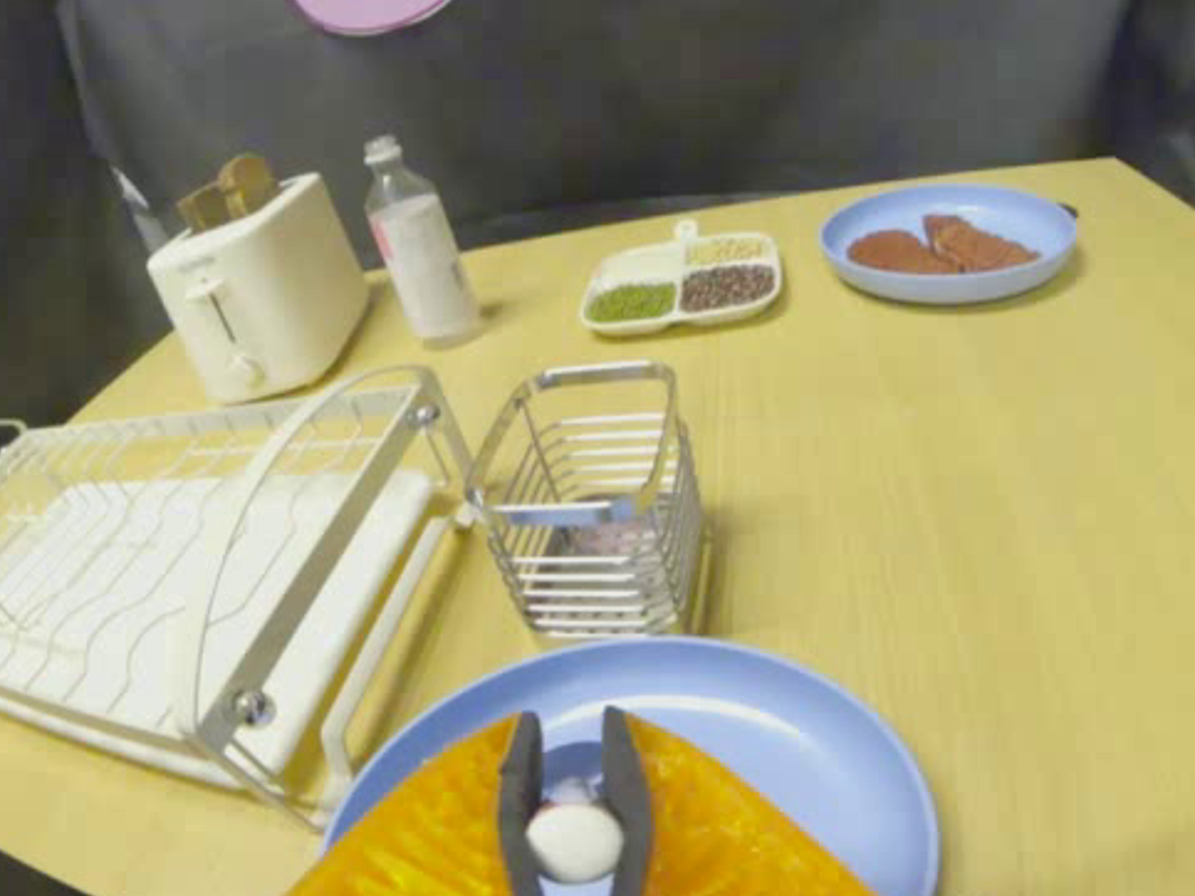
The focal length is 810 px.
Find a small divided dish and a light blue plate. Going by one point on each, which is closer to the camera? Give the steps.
Small divided dish: at (698, 261), depth ≈ 69.2 cm
Light blue plate: at (1008, 211), depth ≈ 61.6 cm
Depths: 61.6 < 69.2
Closer to the camera: light blue plate
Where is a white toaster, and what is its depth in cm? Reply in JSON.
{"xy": [258, 280], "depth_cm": 64.3}
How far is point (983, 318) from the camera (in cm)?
52.8
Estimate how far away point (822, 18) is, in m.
0.764
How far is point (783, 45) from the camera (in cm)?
79.4
